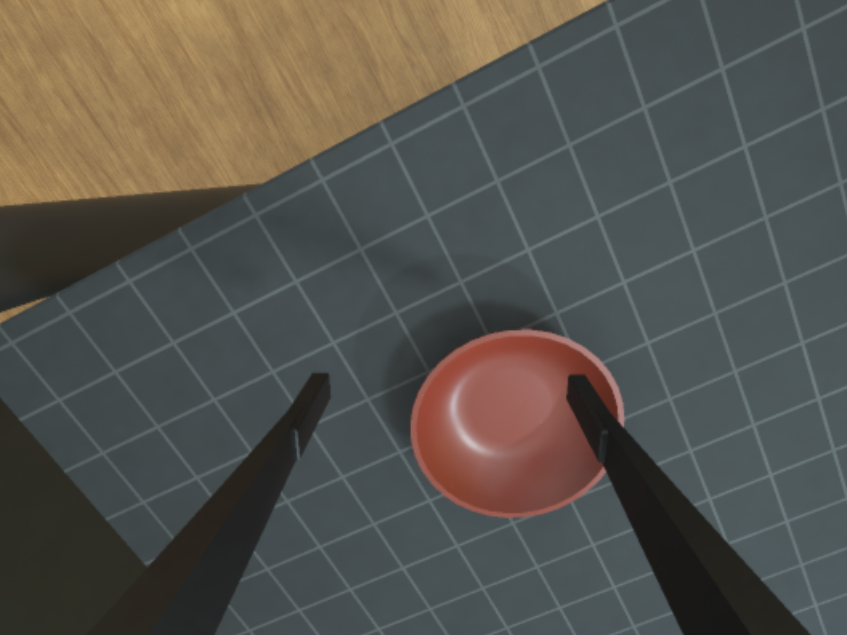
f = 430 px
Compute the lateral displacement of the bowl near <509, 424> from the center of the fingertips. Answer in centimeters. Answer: Right by 3.4cm.
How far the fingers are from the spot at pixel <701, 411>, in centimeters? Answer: Approximately 17.9cm.
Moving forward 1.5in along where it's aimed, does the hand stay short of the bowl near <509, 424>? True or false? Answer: True.
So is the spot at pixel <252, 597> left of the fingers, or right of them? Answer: Left.
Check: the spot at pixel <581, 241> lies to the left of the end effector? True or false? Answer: False.
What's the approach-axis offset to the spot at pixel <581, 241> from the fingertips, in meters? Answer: Approximately 0.083m.
